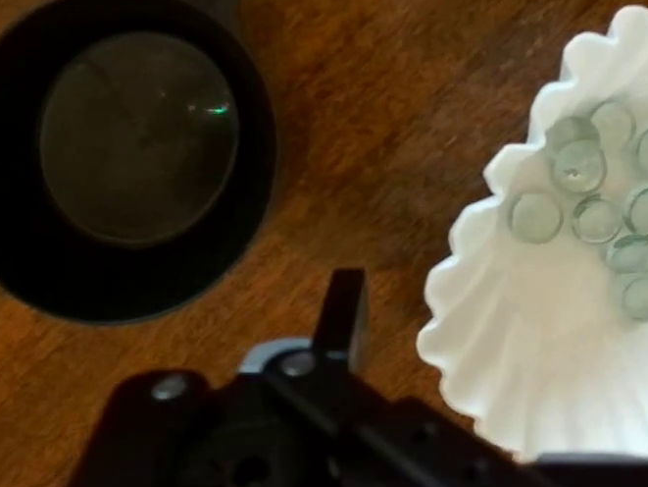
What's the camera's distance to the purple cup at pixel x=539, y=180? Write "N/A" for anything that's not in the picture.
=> N/A
How far away from the viewer does the point at x=241, y=338 sit?
=> 10.2 inches.
distance camera the point at x=632, y=256
=> 10.2 inches.
What's the depth of the black measuring cup at pixel x=113, y=276 in this frame? Write "N/A" for anything that's not in the picture.
=> 9.1 inches.
